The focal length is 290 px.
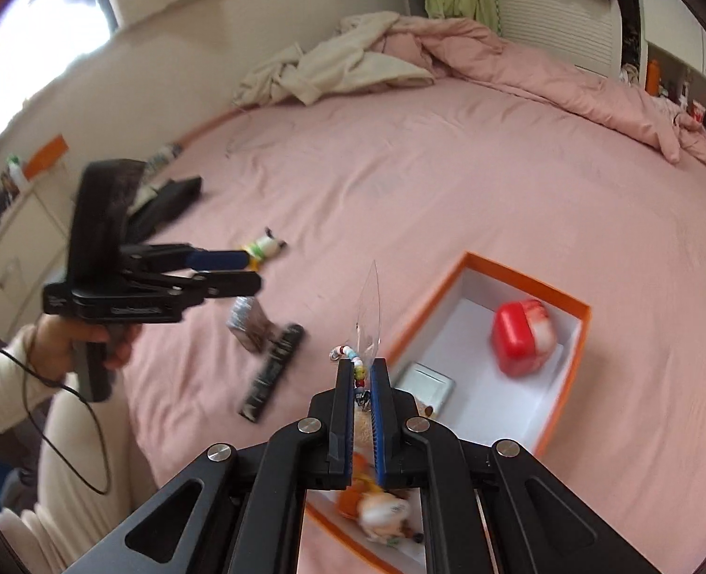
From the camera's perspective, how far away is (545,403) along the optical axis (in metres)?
0.184

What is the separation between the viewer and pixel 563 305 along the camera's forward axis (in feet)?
0.642

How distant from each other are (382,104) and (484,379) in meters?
0.756

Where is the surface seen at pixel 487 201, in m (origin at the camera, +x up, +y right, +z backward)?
(0.123, 0.191, -0.369)

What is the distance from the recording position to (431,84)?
785 millimetres

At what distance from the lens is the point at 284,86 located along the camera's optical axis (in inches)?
31.23

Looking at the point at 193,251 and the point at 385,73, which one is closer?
the point at 193,251

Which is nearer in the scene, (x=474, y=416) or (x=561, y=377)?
(x=561, y=377)

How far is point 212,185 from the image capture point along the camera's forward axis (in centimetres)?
58.0

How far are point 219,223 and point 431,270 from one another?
368mm

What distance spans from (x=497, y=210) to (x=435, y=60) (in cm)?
90.7

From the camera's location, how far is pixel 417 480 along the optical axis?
0.201ft

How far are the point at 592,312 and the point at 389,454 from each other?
296 mm

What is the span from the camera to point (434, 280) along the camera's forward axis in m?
0.305

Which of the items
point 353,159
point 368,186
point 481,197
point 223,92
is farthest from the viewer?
point 223,92

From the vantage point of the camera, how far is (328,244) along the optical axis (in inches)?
14.75

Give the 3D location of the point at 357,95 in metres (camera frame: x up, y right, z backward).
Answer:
(0.629, 0.010, -0.802)

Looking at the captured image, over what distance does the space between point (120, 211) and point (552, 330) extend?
13.29 inches

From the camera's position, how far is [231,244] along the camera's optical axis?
41.7 cm

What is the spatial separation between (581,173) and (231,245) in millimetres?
621

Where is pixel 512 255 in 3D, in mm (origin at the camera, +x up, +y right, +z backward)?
(38, 187, -303)

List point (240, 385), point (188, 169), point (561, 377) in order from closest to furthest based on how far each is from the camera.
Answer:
1. point (561, 377)
2. point (240, 385)
3. point (188, 169)

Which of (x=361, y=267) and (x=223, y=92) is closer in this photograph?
(x=361, y=267)
